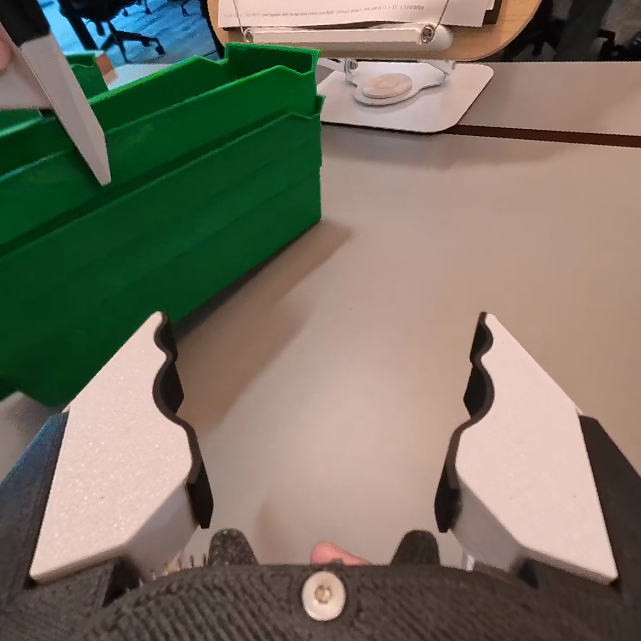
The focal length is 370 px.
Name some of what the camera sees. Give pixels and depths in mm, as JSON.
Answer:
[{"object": "grey table", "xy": [503, 254], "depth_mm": 291}]

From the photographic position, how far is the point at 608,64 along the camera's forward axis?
17.24 inches

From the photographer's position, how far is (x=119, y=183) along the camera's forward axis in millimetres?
215

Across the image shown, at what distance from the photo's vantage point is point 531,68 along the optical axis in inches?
18.46

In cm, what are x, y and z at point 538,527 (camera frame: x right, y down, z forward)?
(3.6, 3.5, 6.0)

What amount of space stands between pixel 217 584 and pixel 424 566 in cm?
2.9

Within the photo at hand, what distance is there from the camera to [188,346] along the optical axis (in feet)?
0.96

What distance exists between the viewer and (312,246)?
341 millimetres

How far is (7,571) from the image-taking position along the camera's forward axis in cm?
5.4

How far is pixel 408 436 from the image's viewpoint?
0.711 ft

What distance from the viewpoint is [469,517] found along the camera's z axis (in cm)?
6.6

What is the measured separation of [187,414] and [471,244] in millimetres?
255

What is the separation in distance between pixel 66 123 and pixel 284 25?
29.7 centimetres

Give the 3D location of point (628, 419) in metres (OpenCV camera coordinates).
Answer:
(0.170, 0.055, 0.199)
